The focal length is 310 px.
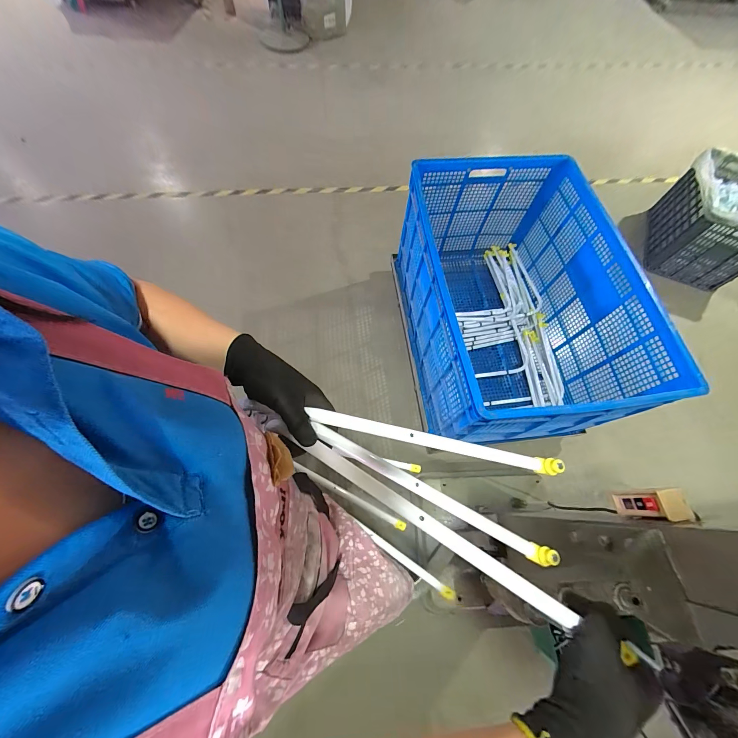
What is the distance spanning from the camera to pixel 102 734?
4.82 inches

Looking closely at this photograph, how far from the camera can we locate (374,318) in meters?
1.635

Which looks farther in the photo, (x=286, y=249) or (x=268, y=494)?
(x=286, y=249)

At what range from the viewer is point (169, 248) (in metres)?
2.050

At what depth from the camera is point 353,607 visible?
531 millimetres

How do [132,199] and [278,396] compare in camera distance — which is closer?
[278,396]

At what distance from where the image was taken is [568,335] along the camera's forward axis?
4.529 feet

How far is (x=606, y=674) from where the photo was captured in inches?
9.46

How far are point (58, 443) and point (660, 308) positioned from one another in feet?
4.394

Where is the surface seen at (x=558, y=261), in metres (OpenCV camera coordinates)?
(0.841, -0.479, 1.379)

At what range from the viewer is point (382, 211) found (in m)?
1.900

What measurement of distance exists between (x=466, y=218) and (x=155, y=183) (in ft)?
6.445

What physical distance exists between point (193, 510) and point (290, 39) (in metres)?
2.662

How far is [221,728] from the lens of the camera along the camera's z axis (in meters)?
0.158

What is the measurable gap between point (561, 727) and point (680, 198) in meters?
2.478

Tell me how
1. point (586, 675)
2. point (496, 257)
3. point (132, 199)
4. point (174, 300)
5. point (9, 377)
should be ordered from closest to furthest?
point (9, 377) → point (586, 675) → point (174, 300) → point (496, 257) → point (132, 199)

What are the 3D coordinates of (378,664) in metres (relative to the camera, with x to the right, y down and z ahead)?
(0.036, 1.134, 1.189)

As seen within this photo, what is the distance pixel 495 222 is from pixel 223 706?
67.87 inches

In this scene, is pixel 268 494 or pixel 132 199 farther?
pixel 132 199

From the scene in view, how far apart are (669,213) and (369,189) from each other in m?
1.720

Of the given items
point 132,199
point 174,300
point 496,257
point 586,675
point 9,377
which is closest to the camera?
point 9,377

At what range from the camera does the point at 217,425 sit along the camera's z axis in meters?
0.223

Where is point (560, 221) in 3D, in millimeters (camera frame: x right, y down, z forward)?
(825, -633, 1332)
